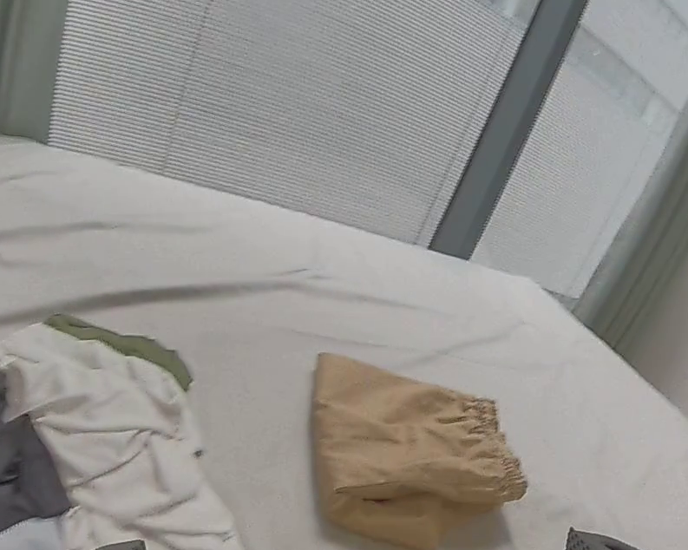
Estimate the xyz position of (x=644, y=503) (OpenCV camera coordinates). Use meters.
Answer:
(0.477, 0.351, 0.565)

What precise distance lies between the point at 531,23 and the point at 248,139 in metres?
1.040

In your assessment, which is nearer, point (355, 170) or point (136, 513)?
point (136, 513)

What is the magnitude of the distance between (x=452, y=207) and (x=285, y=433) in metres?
1.307

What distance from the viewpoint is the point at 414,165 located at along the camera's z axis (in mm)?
1509

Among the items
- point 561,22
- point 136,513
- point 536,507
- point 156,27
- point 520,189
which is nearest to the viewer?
point 136,513

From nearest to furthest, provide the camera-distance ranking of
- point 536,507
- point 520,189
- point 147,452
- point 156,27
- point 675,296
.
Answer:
point 147,452 → point 536,507 → point 156,27 → point 520,189 → point 675,296

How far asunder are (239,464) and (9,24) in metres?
1.146

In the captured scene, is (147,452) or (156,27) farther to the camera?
(156,27)

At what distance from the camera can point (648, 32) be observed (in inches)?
54.17

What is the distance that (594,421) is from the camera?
0.772 m

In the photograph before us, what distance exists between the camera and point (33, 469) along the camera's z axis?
0.905 feet

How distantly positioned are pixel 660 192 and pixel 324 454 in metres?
1.826

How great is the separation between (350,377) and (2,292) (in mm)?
457

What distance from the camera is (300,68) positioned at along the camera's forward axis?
1.263 metres

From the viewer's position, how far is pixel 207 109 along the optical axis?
1.228 metres

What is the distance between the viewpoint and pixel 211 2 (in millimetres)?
1113

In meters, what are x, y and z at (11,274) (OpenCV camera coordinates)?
(-0.440, -0.009, 0.512)

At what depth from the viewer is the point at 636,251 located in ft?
5.520

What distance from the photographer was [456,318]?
97.8 cm

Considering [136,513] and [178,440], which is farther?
[178,440]

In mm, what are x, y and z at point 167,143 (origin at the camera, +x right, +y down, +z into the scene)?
(-504, -384, 1226)

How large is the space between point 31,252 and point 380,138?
1103 millimetres
